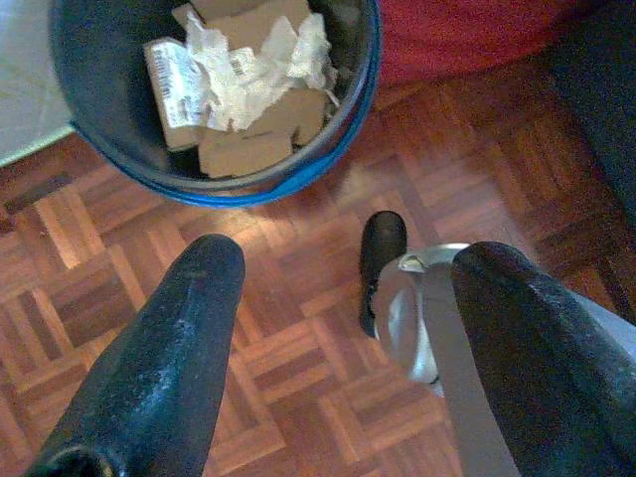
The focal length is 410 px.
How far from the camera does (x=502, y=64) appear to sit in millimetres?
616

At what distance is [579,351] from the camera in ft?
0.198

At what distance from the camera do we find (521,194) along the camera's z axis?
0.630m

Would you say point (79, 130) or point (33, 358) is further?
point (33, 358)

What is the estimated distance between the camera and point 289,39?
484 mm

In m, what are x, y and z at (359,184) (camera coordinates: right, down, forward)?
(0.069, -0.089, 0.640)

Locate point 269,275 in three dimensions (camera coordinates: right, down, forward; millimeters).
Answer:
(-75, 58, 650)

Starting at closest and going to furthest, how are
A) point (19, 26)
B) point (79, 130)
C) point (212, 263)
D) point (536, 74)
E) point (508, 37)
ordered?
point (212, 263)
point (79, 130)
point (19, 26)
point (508, 37)
point (536, 74)

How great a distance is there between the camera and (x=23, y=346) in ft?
2.207

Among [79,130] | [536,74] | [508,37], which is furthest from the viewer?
[536,74]

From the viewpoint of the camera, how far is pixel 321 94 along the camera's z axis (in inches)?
18.30

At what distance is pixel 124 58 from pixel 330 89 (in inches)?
9.14

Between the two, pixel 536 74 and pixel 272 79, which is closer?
pixel 272 79

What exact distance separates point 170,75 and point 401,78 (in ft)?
1.032

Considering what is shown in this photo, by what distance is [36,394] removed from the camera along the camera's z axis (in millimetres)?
672

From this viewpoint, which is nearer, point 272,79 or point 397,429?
point 272,79

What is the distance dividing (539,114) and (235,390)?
0.660 metres

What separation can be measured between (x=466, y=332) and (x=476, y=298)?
1.2 centimetres

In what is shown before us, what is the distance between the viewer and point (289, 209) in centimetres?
64.9

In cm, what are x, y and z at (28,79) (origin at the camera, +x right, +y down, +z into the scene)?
(-35.3, -19.7, 48.9)

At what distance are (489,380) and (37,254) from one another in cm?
77.3

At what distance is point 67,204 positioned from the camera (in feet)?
2.183

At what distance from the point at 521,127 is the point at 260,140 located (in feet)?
1.427
